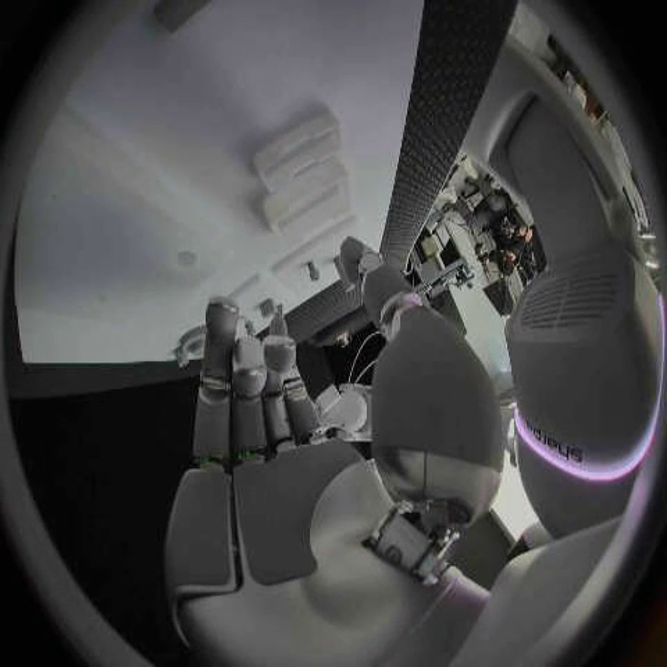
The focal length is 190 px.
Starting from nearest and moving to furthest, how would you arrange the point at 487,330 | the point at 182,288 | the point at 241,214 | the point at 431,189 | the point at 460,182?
1. the point at 241,214
2. the point at 182,288
3. the point at 431,189
4. the point at 460,182
5. the point at 487,330

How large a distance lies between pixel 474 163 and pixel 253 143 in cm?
212.9

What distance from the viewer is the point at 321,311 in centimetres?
50.7

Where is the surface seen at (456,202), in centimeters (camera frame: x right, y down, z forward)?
(157.2, -129.4, 177.0)

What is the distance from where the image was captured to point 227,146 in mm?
76

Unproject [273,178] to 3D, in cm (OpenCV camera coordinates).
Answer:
(-3.9, -8.6, 10.9)

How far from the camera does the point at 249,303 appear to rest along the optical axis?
246mm

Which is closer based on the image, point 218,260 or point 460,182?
point 218,260

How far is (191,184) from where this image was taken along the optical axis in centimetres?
8.0

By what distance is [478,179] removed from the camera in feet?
4.278

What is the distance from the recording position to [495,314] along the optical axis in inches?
92.72

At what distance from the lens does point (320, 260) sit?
0.246 meters

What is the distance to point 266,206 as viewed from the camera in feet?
0.419

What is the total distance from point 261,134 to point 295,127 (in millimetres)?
21

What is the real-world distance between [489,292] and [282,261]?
3.345 m

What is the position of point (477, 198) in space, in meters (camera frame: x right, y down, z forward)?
(1.888, -1.378, 1.691)

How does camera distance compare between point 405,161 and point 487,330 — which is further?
point 487,330

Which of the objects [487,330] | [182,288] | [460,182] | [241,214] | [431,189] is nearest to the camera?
[241,214]

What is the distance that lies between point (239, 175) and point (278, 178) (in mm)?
27

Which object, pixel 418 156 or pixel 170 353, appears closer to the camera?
pixel 418 156

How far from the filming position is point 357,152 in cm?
12.2

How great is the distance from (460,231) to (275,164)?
3239 millimetres

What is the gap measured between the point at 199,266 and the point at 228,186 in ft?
0.229
